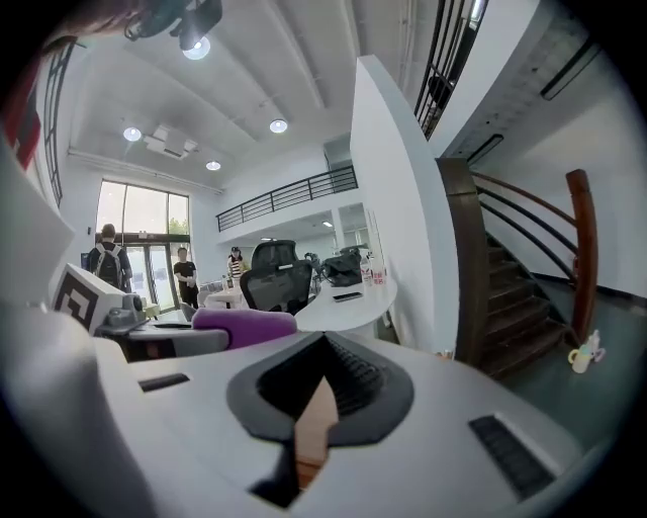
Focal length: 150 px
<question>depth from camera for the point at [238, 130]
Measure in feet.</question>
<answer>11.0</answer>
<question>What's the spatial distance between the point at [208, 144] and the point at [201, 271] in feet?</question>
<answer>13.4</answer>
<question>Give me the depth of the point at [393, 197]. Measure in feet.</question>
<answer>2.6</answer>
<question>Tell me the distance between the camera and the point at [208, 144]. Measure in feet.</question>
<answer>11.1</answer>
